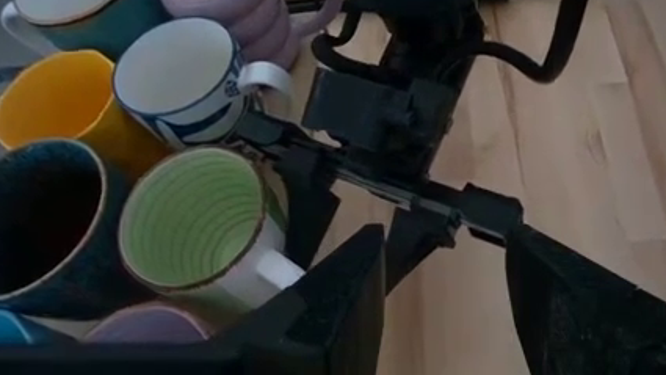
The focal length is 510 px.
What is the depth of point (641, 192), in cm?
52.0
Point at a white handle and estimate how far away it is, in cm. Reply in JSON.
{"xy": [16, 25], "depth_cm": 38.8}
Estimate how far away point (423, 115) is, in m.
0.270
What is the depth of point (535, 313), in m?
0.089
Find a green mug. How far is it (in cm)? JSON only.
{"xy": [228, 281], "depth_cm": 25.6}
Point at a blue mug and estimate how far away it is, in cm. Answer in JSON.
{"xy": [85, 7], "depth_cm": 35.1}
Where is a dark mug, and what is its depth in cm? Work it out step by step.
Pixel: (25, 251)
Endpoints: (18, 148), (49, 316)
Span in the image = sqrt((49 - 18)^2 + (316 - 148)^2) = 171 px
Actual span: about 10.5 cm
Distance from the camera = focal length * actual span / span in the image = 510 * 10.5 / 171 = 31.3 cm
